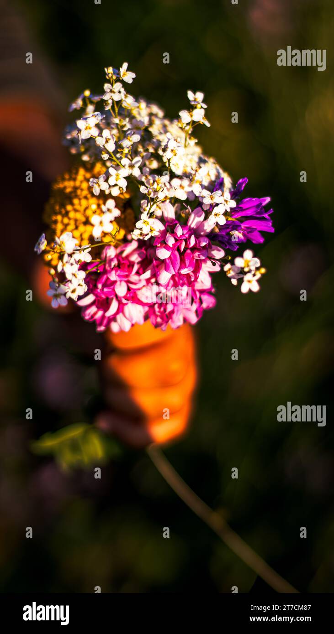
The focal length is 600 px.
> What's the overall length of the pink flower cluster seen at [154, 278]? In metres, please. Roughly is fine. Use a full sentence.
The longest visible dimension of the pink flower cluster seen at [154, 278] is 0.06 metres.
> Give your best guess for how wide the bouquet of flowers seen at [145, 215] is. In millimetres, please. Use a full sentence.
The bouquet of flowers seen at [145, 215] has a width of 86 millimetres.
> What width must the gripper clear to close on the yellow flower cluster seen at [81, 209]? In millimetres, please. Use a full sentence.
A grasp on the yellow flower cluster seen at [81, 209] requires a jaw opening of about 34 millimetres.
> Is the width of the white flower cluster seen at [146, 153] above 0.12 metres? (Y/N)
N
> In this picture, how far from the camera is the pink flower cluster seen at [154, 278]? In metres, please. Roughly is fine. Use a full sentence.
The depth of the pink flower cluster seen at [154, 278] is 0.22 metres.
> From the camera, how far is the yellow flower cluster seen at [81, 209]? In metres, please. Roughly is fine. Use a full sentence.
The camera sees the yellow flower cluster seen at [81, 209] at a depth of 0.23 metres.
